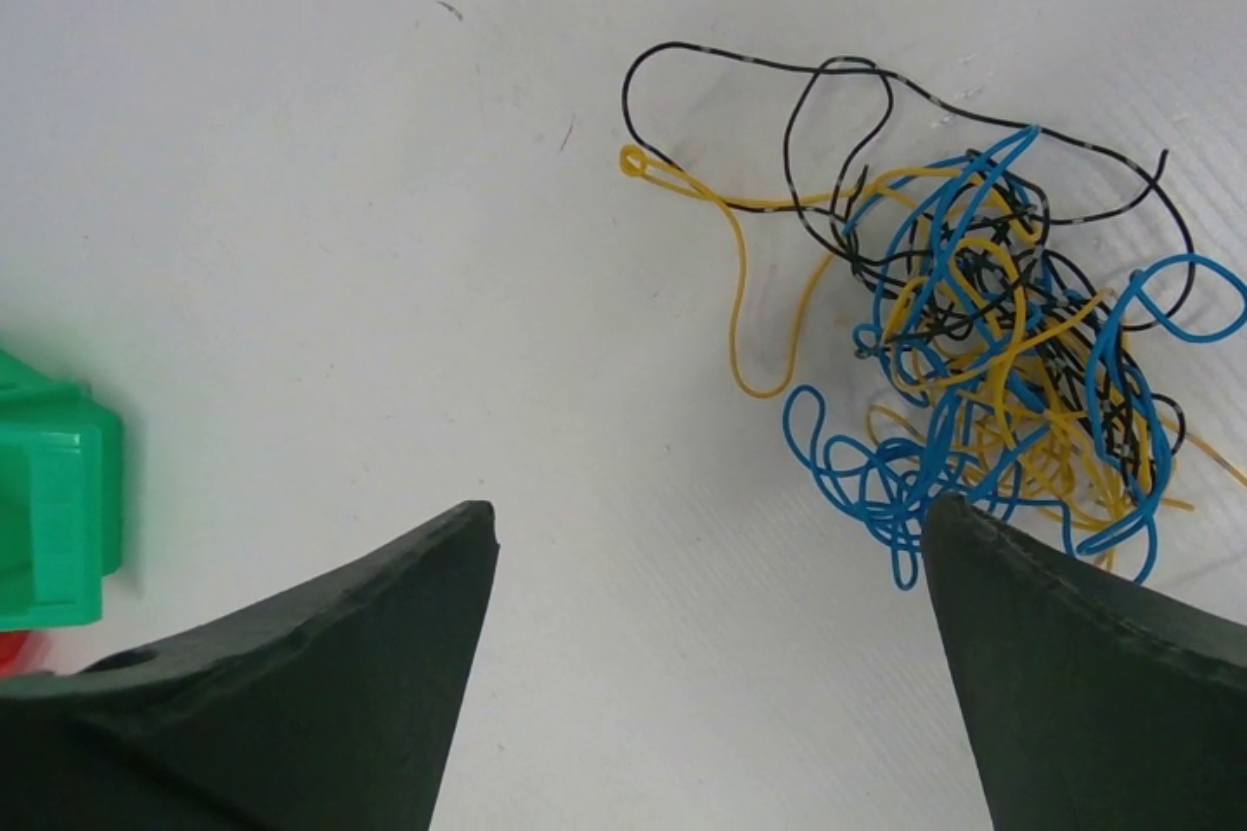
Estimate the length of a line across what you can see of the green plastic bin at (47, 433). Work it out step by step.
Real span: about 13.5 cm
Edge pixels: (51, 380), (51, 627)
Apparent span = 627 - 380 = 247 px
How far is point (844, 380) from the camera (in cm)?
24.9
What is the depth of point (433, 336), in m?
0.315
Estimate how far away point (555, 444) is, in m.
0.301
